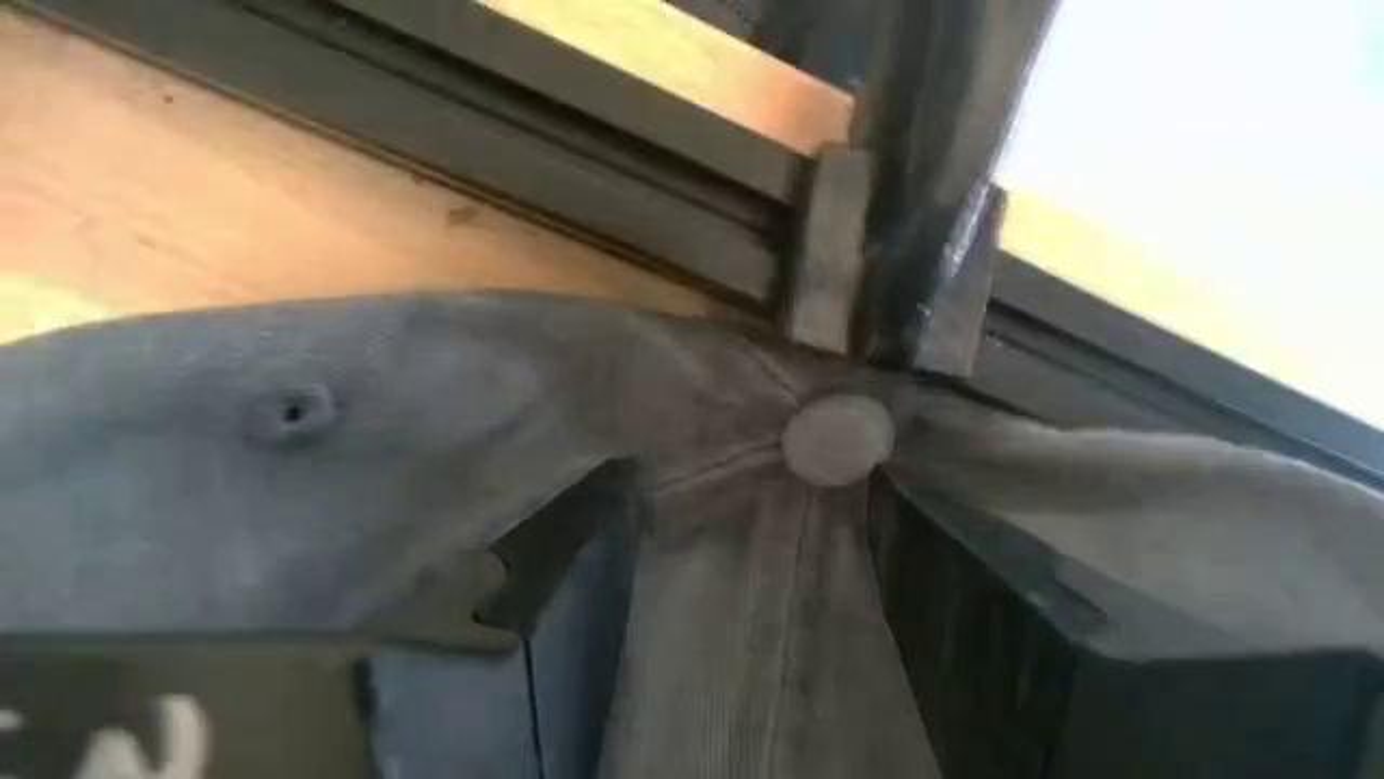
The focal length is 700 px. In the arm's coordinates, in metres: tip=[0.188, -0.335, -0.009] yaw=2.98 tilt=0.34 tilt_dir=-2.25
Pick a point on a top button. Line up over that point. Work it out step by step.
Top button: pixel (835, 436)
Where the gripper would land: (749, 498)
Gap right in the picture ≈ 0.015 m
Gap up in the picture ≈ 0.009 m
Picture right, in the arm's axes = (cos(yaw), sin(yaw)) = (cos(2.98), sin(2.98)) = (-0.987, 0.161)
Picture up, in the arm's axes = (-sin(yaw), cos(yaw)) = (-0.161, -0.987)
Move = gap right * picture right + gap up * picture up = 0.015 * (-0.987, 0.161) + 0.009 * (-0.161, -0.987) = (-0.016, -0.006) m
Target = tip + move = (0.188, -0.335) + (-0.016, -0.006) = (0.172, -0.341) m
Length of the move = sqrt((-0.016)^2 + (-0.006)^2) = 0.017 m
Lined up already (within 0.02 m)? 0.017 < 0.02, so yes
